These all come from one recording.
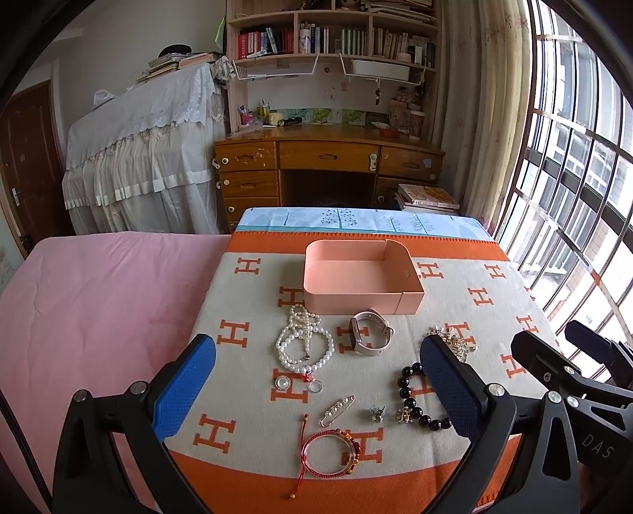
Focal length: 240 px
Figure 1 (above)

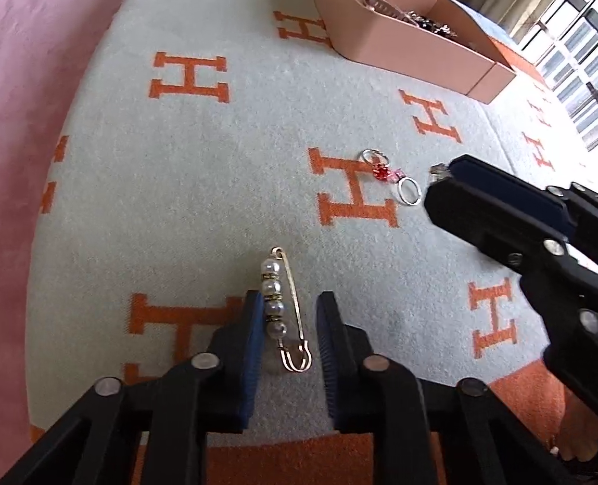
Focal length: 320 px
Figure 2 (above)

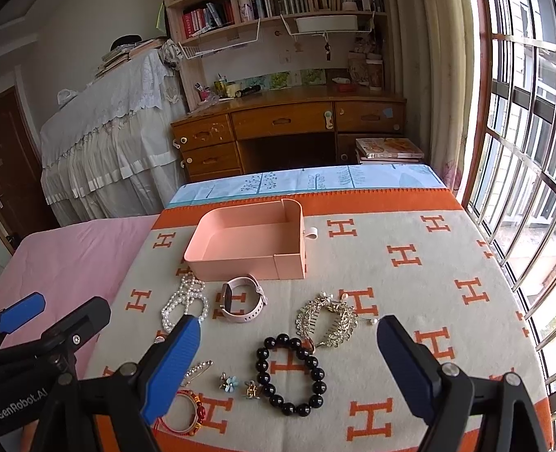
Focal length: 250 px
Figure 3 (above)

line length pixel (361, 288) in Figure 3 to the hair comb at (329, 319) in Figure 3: 6.3 cm.
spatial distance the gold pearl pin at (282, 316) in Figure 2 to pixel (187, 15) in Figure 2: 21.9 cm.
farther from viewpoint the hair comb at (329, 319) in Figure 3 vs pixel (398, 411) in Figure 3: The hair comb at (329, 319) in Figure 3.
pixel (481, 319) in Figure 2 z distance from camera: 16.3 cm.
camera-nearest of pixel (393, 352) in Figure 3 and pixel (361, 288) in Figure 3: Pixel (393, 352) in Figure 3.
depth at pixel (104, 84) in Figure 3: 114.8 cm.
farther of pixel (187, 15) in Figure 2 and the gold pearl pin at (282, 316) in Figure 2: Pixel (187, 15) in Figure 2.
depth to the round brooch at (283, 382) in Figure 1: 27.7 cm.
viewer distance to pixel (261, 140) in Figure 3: 146.8 cm.
